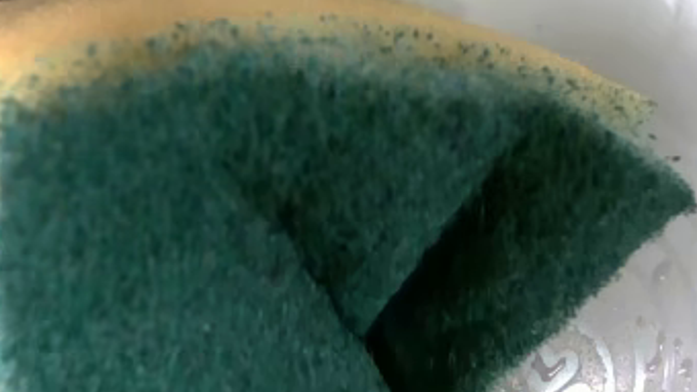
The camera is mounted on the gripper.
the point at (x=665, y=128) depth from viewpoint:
11 cm
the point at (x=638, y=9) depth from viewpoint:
10 cm
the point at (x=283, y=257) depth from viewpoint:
6 cm
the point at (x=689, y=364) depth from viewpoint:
13 cm
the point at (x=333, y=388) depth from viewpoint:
6 cm
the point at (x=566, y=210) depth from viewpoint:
7 cm
